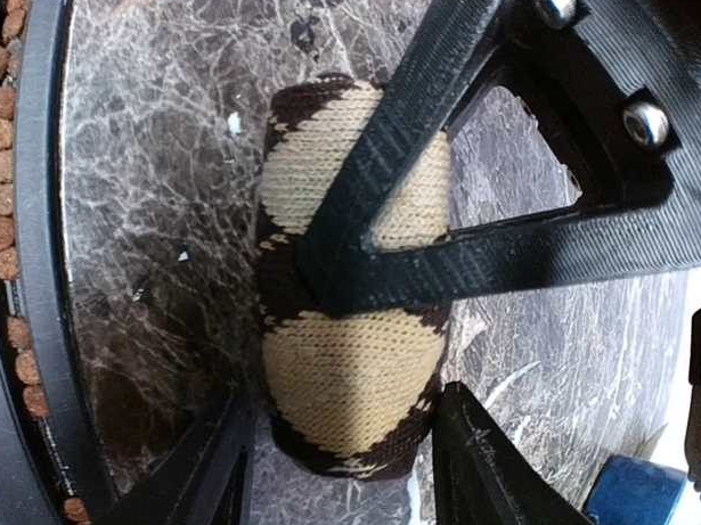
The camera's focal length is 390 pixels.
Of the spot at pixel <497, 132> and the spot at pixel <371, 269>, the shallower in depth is the spot at pixel <371, 269>.
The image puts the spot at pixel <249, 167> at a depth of 0.09 m.
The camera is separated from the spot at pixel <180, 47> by 0.08 m.
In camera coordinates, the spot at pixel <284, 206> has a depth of 0.07 m.
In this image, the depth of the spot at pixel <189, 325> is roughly 0.08 m.
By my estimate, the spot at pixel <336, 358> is 0.07 m from the camera.
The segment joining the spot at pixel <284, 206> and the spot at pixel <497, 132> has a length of 0.11 m.
